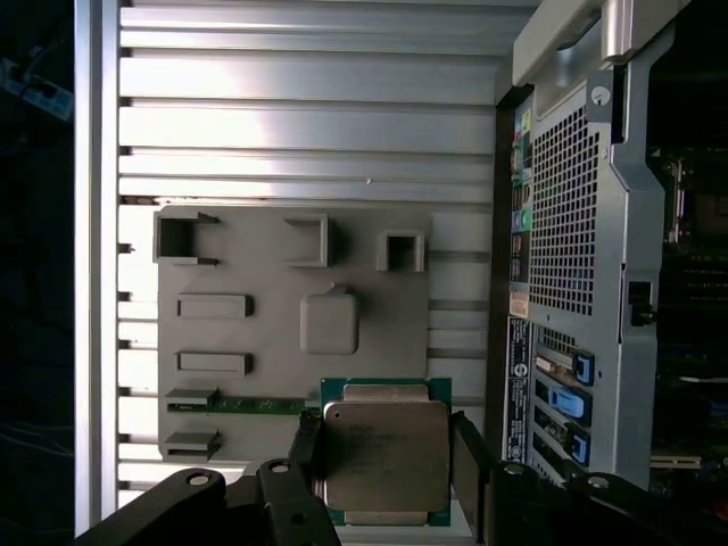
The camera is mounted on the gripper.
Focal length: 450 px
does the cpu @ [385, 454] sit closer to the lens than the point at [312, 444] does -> No
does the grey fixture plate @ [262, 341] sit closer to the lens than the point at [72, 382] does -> Yes
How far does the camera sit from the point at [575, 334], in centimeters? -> 24.1 centimeters
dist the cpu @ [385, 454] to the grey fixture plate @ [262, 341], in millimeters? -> 229 millimeters
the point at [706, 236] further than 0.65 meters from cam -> No
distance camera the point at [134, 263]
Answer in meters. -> 0.369 meters
